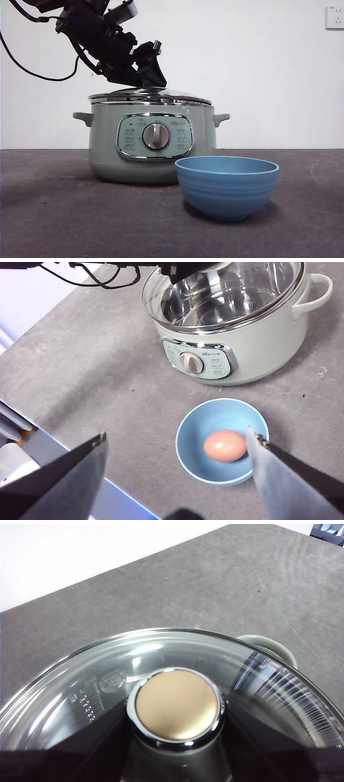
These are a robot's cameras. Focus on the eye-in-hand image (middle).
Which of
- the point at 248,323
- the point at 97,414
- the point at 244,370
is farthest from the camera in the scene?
the point at 97,414

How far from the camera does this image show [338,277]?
523 millimetres

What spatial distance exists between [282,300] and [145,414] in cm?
28.3

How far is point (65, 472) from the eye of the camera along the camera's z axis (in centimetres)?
9.0

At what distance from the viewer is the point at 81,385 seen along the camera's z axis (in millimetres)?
590

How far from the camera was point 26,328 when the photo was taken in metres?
1.46

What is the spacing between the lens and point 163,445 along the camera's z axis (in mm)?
436

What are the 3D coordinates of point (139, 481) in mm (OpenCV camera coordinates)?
(-49, 136, 413)

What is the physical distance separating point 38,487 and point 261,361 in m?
0.36

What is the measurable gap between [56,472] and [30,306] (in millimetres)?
1580

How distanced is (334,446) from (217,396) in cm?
18.2

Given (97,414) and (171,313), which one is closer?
(171,313)

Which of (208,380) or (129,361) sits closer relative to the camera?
(208,380)

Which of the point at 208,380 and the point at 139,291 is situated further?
the point at 139,291

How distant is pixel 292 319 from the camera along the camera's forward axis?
364mm

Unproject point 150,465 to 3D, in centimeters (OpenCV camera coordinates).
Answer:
(-3.3, 11.5, 42.3)

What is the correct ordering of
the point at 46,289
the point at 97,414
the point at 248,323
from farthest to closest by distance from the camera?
1. the point at 46,289
2. the point at 97,414
3. the point at 248,323

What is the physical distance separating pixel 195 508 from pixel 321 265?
1.776 feet

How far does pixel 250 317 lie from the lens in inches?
13.43

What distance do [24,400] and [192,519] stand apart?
548 mm

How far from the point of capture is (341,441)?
1.144ft

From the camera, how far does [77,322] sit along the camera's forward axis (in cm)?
75.7

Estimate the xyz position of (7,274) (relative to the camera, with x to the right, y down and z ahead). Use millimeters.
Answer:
(-779, -551, 1306)
